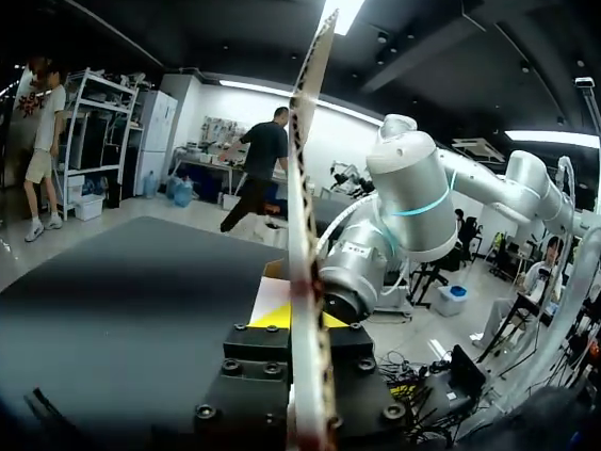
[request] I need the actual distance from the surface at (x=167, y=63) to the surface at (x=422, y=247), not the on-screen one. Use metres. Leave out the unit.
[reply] 5.65
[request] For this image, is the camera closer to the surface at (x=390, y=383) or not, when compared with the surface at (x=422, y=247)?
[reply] No
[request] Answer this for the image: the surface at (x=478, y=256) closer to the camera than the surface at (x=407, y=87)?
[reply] No
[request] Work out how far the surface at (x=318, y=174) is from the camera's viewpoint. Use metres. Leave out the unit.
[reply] 4.85
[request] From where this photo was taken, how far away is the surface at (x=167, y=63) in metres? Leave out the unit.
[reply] 3.34
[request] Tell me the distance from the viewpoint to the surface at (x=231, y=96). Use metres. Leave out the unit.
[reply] 4.36
